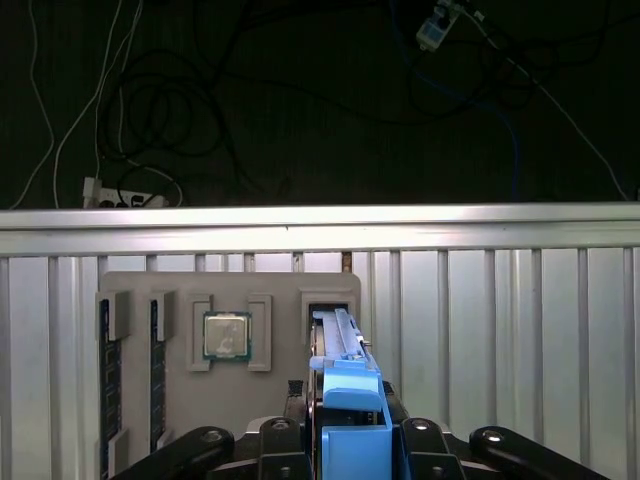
the disk at pixel (339, 335) observed depth = 20 cm
Euclidean the surface at (28, 125)–the processor chip at pixel (227, 335) = 124 cm
estimated depth of the surface at (562, 326) = 33 cm
